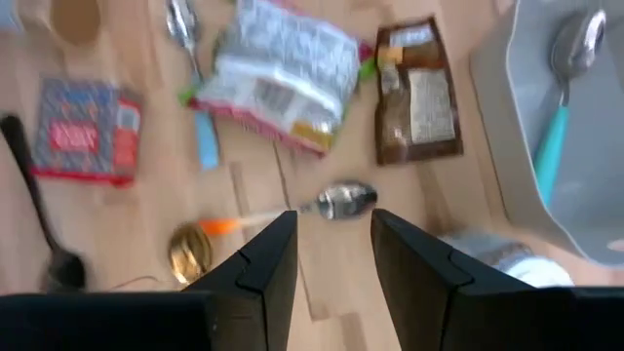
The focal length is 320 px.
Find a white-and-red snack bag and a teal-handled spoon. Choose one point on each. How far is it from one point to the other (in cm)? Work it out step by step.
White-and-red snack bag: at (278, 72), depth ≈ 22.8 cm
Teal-handled spoon: at (560, 97), depth ≈ 28.1 cm
Gap in the image plane ≈ 24.7 cm
Depth gap = 28.1 − 22.8 = 5.3 cm
Total distance = √(gap in the image plane² + depth gap²) = √(24.7² + 5.3²) = 25.3 cm
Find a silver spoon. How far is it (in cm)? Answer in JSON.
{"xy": [340, 203], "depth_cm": 27.4}
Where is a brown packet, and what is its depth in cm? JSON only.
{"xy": [417, 93], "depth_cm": 27.2}
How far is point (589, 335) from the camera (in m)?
0.036
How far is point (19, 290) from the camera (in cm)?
28.7
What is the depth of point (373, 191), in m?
0.264
